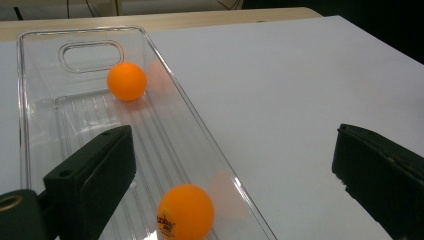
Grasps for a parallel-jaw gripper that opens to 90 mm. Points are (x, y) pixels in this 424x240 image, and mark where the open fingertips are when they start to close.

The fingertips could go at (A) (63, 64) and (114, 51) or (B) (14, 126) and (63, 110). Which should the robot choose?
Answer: B

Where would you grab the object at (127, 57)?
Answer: [[16, 118], [61, 107]]

